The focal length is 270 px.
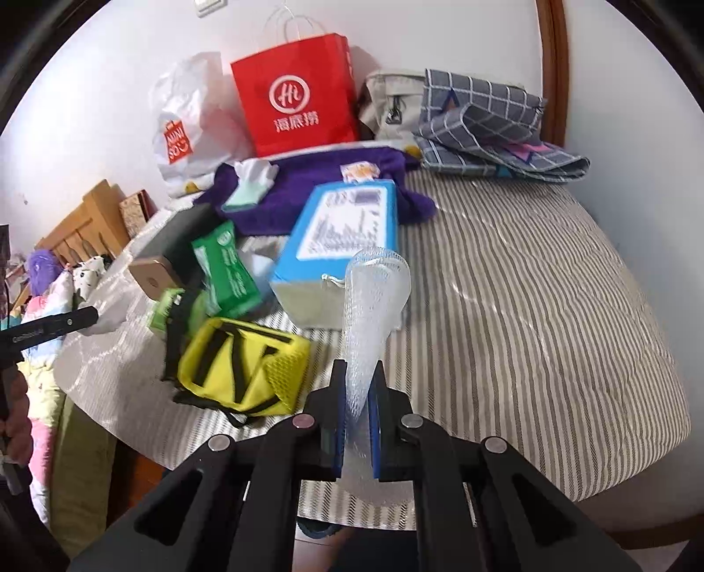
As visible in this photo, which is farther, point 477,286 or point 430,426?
point 477,286

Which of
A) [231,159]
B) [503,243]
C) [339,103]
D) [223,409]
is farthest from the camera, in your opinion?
[231,159]

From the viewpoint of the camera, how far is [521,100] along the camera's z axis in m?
0.344

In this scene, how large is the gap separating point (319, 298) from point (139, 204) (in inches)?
38.17

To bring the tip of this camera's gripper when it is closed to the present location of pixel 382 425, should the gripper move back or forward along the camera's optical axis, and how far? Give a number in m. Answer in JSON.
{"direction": "back", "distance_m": 0.054}

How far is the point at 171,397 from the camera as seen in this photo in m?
0.191

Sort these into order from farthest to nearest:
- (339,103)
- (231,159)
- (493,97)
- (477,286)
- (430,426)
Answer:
(231,159), (339,103), (493,97), (477,286), (430,426)

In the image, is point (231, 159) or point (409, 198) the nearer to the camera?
point (409, 198)

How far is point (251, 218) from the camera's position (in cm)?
32.1

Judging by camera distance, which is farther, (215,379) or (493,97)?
(493,97)

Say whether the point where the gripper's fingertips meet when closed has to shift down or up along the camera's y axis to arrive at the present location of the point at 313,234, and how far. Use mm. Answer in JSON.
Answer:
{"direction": "up", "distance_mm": 88}

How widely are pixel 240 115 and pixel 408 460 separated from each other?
28.35 inches

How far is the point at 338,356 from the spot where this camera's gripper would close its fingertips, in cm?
7.8

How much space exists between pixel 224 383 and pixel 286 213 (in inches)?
8.43

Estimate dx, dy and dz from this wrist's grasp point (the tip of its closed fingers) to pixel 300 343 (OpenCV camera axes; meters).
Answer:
(-0.043, -0.004, 0.066)

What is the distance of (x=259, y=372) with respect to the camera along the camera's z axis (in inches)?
6.64

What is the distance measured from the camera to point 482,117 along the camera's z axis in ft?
0.928

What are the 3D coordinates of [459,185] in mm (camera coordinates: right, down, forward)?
(158, -176, 376)

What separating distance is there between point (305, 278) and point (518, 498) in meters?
0.166

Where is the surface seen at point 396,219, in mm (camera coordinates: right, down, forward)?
(35, -72, 239)

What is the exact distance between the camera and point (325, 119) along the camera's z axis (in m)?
0.458

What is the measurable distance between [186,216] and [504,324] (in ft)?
1.248

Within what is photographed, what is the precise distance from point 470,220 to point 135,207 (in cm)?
105.8

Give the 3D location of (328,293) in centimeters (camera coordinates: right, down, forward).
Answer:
(-2.0, -0.4, 18.5)

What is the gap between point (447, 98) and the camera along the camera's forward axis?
1.203 ft

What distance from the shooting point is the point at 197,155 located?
465 mm

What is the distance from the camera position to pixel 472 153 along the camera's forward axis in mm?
319
